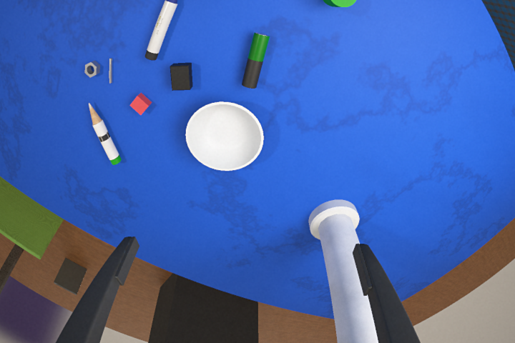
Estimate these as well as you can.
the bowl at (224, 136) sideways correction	left 4.6 cm
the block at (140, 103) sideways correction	left 15.3 cm
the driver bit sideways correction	left 19.3 cm
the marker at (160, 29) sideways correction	left 11.0 cm
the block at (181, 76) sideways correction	left 9.0 cm
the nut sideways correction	left 22.7 cm
